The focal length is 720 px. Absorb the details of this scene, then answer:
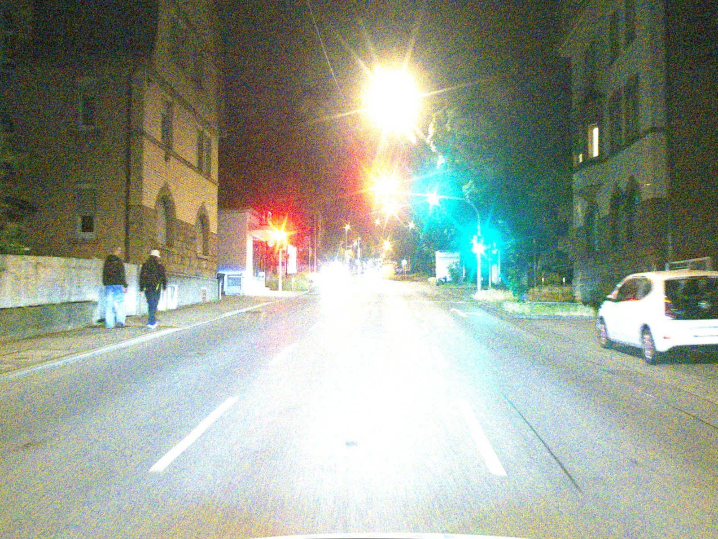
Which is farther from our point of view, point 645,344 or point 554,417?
point 645,344

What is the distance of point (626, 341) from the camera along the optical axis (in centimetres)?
1342

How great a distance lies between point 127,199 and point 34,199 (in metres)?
2.77

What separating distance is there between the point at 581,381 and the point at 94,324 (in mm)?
11643

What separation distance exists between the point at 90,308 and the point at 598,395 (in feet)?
39.9

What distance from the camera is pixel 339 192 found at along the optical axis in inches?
1975

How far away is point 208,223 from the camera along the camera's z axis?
94.0 feet

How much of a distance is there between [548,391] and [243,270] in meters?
28.7

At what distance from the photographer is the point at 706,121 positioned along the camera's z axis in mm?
21476

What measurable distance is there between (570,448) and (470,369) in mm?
4834

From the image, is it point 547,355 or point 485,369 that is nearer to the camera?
point 485,369

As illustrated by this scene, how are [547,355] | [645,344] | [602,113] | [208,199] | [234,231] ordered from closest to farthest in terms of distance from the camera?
[645,344] < [547,355] < [602,113] < [208,199] < [234,231]

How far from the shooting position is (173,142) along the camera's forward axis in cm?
2411

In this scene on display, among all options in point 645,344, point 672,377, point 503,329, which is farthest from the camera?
point 503,329

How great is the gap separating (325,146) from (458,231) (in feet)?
42.1

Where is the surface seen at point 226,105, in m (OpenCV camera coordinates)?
(-5.54, -6.55, 30.36)

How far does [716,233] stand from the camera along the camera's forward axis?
21.3 metres

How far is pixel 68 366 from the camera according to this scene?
11.1 metres

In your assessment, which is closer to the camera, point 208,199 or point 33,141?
point 33,141

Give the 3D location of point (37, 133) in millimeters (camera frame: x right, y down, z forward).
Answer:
(-9470, -3821, 21362)

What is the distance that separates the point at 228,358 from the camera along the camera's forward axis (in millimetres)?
12446

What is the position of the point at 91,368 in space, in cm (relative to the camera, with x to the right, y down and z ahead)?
(-409, 144, 1111)

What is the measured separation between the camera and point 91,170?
21.2m
